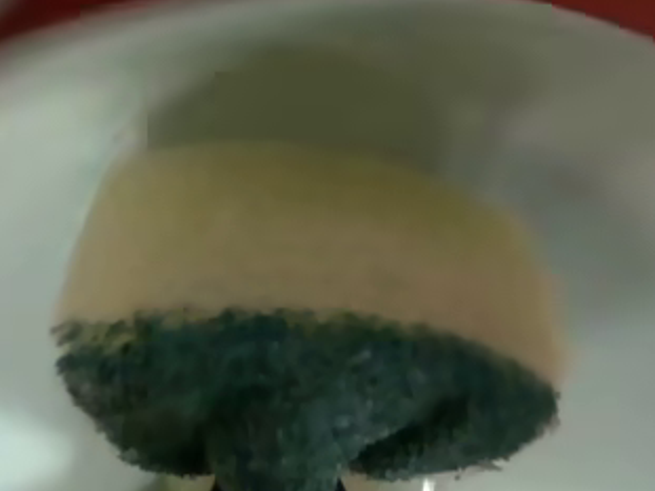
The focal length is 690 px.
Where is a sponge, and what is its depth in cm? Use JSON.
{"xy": [308, 340], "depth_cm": 7.9}
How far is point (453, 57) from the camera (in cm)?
9.1
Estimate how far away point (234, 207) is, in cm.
8.4
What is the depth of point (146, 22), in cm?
8.3
